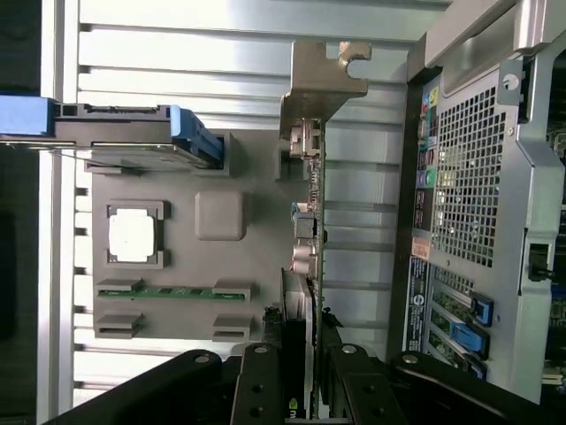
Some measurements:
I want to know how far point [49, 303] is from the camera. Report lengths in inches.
about 13.8 in
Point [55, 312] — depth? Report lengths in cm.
about 35.5 cm
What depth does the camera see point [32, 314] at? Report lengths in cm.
about 125.3 cm
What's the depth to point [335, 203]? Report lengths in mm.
about 344 mm
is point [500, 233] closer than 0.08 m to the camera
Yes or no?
no
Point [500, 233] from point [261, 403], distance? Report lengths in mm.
about 179 mm
